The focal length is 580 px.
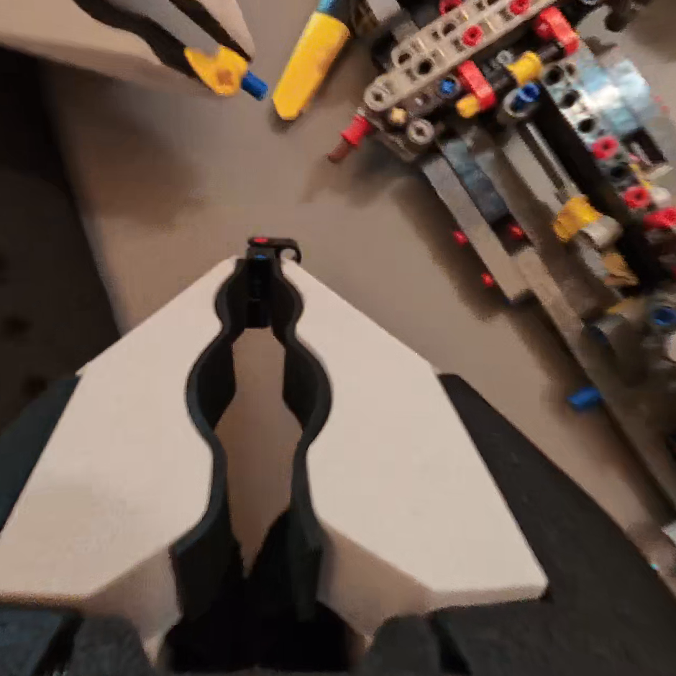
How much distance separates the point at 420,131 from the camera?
6.88 inches

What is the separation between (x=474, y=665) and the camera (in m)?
0.061

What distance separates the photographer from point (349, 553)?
0.069 m

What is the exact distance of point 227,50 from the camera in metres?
0.144

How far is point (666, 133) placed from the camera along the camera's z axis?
0.194 meters

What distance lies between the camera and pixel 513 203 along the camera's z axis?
192mm

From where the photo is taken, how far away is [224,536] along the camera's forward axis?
0.242ft
